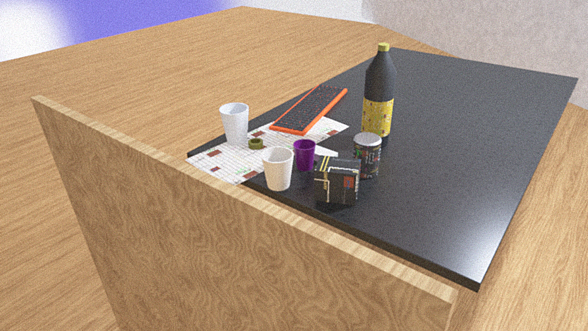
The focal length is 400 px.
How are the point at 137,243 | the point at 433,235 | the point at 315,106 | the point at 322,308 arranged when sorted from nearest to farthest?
the point at 322,308 < the point at 137,243 < the point at 433,235 < the point at 315,106

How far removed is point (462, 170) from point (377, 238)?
39.9 centimetres

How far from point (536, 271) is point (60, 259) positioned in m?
2.09

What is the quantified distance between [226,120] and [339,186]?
17.56 inches

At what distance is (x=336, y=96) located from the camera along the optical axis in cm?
157.9

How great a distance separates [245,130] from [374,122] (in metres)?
0.40

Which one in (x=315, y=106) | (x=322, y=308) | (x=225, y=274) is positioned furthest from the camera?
(x=315, y=106)

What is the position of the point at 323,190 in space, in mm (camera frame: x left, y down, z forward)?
(-73, 63, 1006)

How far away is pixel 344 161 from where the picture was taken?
1.01 meters

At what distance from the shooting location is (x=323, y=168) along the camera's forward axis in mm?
986

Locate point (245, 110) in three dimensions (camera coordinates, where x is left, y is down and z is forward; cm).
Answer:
(15.4, -17.7, 127.8)

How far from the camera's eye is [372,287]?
1.461ft

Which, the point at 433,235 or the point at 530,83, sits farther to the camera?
the point at 530,83

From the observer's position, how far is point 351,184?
97.5 centimetres

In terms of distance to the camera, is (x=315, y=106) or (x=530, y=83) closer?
(x=315, y=106)

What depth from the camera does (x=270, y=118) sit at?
4.764 feet

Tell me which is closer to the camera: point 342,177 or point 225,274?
point 225,274

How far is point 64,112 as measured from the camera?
2.586 feet

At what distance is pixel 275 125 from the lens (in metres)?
1.36

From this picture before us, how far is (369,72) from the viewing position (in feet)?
3.77

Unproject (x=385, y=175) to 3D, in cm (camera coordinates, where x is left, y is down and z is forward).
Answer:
(-25.6, 2.8, 112.0)

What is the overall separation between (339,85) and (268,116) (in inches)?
16.41

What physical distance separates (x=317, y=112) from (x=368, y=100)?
0.964 ft
